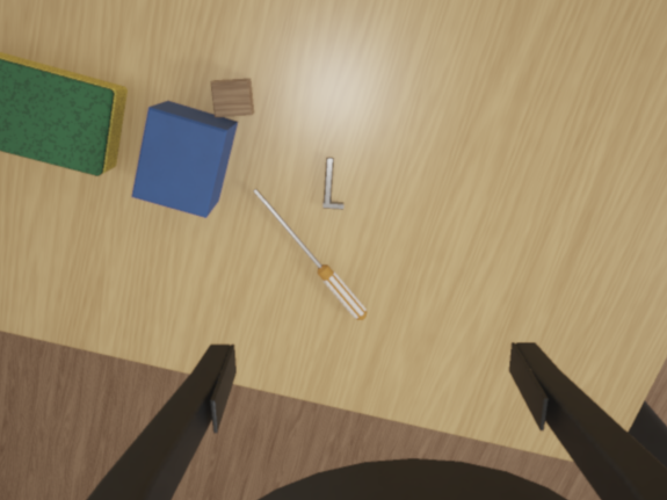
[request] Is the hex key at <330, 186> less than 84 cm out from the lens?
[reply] Yes.
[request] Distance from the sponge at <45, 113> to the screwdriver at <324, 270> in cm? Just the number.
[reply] 21.3
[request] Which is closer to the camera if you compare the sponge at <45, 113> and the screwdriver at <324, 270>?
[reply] sponge
